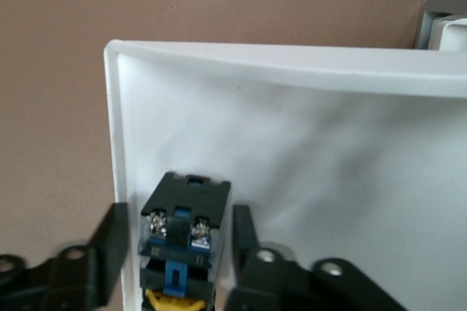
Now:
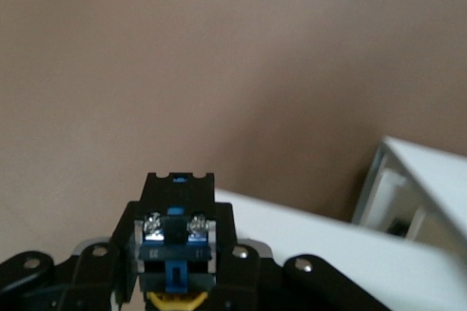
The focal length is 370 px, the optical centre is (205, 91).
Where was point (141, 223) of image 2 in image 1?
on the gripper
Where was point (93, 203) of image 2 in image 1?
[70, 166]
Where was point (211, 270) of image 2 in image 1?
moved
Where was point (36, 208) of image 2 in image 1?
[8, 186]
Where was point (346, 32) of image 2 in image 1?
out of view
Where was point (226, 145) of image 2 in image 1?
hidden
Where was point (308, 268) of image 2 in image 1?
on the gripper
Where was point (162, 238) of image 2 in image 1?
moved
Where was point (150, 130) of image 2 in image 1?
hidden
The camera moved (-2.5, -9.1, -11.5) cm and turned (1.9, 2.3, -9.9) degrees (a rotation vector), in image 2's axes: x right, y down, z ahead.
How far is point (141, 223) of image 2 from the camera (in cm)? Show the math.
Match in image 1: it moves with the camera, so can't triangulate
Estimated depth ≈ 13.7 cm
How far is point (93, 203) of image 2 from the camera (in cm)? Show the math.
Match in image 1: (70, 166)
Lens distortion: small
Without the rotation = (70, 166) rotated by (-1.9, -2.3, 9.9) degrees = (40, 154)
Parallax in x = 40 - 93 = -53 px
Pixels from centre = 40 - 205 = -165 px
Depth = (focal length · move right - pixels from centre · move ahead) / parallax = (370 · (-2.5) - (-165) · (-11.5)) / (-53) = (-925 - 1897.5) / (-53) = -2822.5 / (-53) = 53.3 cm
